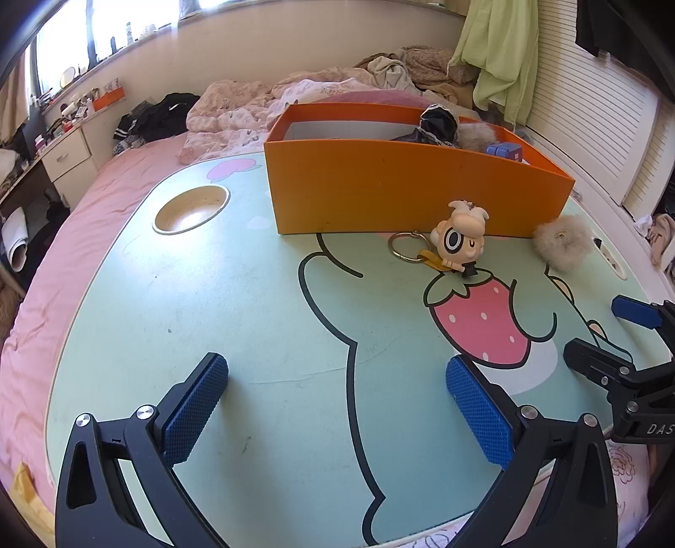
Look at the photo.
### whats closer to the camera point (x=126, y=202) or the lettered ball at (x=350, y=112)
Not visible

### Find an orange box. Give the pixel, then the depth in cm.
(x=401, y=189), 14.9 centimeters

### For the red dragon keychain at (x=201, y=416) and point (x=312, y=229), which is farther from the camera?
Not in frame

### At which pixel can you see a keychain, and how far away, in cm?
(x=457, y=239), 13.5 centimeters

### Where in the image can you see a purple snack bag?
No purple snack bag in view

